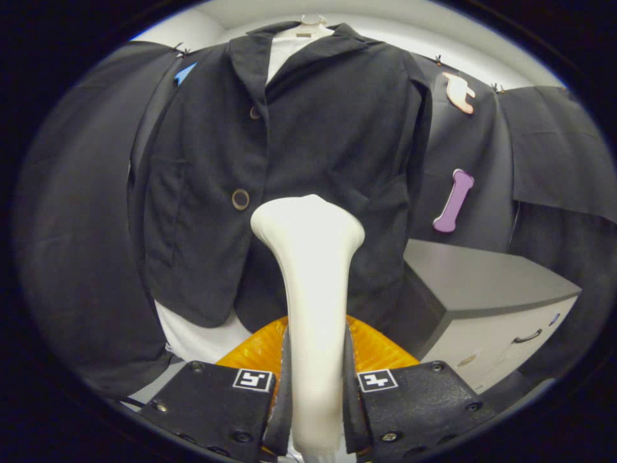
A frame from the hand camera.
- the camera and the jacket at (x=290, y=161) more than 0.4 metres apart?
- No.
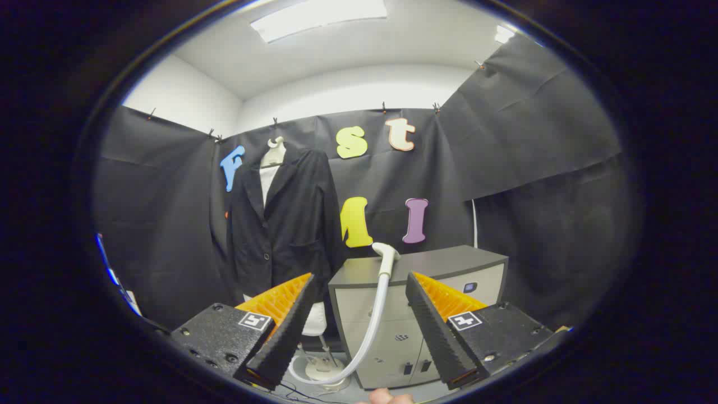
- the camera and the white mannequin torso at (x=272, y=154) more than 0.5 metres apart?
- Yes.
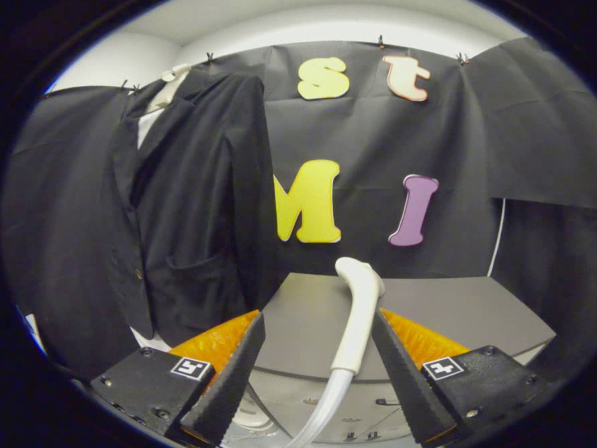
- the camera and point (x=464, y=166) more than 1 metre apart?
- No.
